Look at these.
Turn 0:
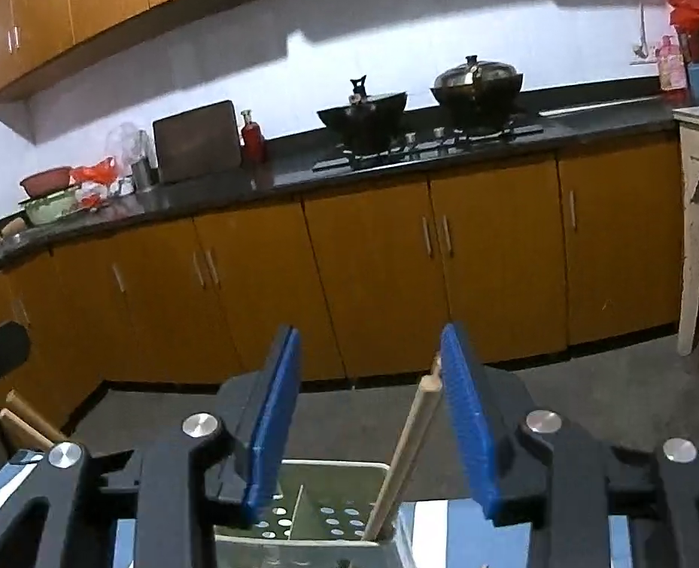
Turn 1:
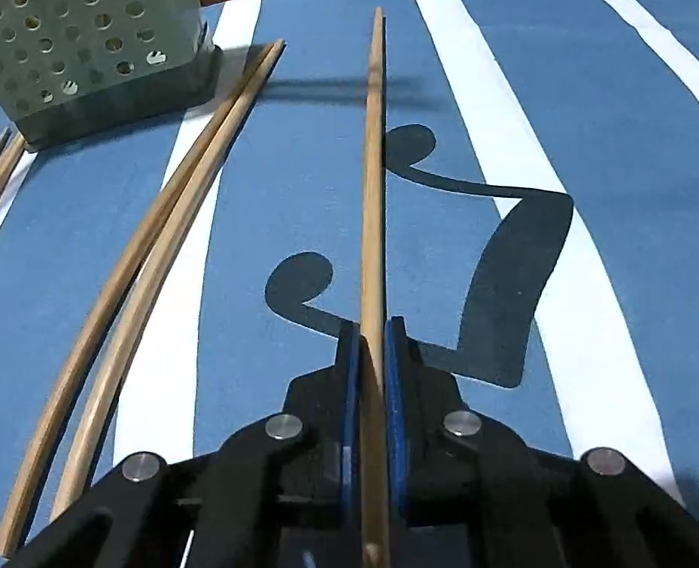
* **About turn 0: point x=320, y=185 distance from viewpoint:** 4 ft
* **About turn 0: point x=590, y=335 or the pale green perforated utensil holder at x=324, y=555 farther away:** point x=590, y=335
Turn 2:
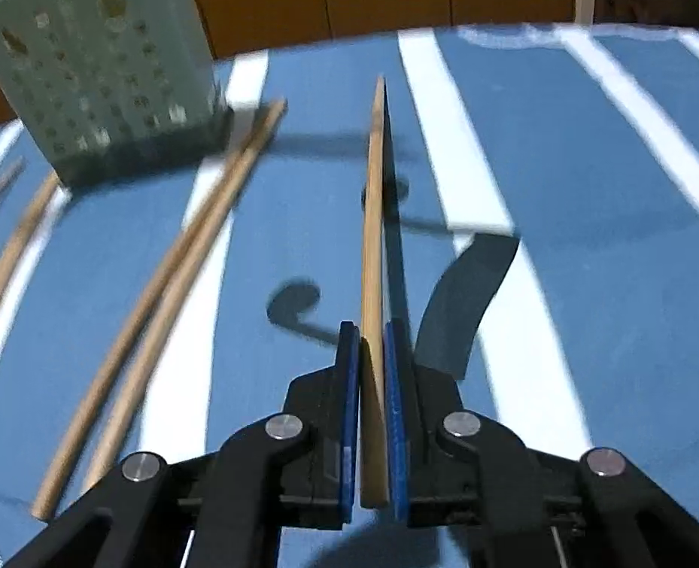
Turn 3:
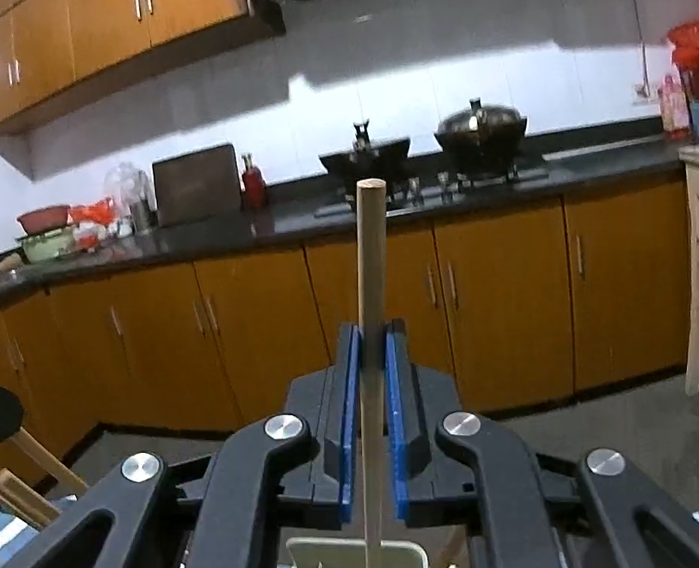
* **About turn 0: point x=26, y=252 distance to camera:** 5 ft
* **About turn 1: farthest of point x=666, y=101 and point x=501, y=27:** point x=501, y=27
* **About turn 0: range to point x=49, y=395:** 5 ft
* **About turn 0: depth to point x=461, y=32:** 5 ft
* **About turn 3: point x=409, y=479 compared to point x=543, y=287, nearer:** point x=409, y=479
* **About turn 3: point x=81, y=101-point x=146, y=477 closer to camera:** point x=146, y=477
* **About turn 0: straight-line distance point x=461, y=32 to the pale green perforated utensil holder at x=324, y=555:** 6 ft
